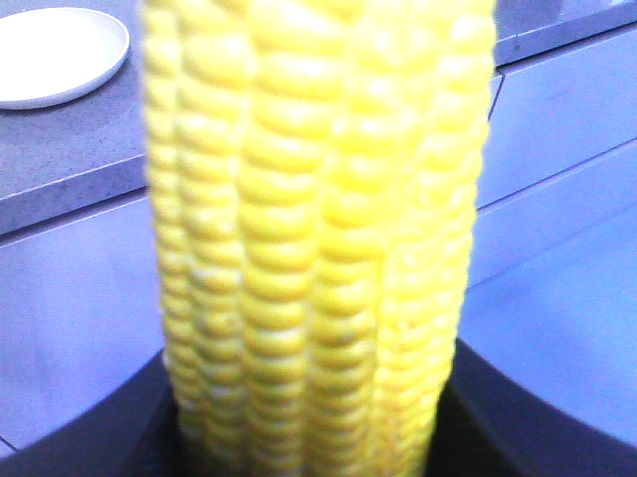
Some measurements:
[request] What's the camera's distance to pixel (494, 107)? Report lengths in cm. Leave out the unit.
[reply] 77.3
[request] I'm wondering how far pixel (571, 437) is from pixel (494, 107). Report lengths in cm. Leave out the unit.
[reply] 78.1
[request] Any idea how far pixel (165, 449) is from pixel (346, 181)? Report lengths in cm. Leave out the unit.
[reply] 5.3
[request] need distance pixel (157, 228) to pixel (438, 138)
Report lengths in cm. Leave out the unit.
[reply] 4.4
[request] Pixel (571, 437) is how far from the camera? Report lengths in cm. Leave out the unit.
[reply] 6.7
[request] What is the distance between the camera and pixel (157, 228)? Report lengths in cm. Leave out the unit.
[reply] 7.6
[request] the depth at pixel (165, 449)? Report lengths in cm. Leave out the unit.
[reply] 8.0
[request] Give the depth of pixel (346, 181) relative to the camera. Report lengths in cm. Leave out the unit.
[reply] 6.3
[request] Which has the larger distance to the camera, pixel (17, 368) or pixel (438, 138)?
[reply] pixel (17, 368)
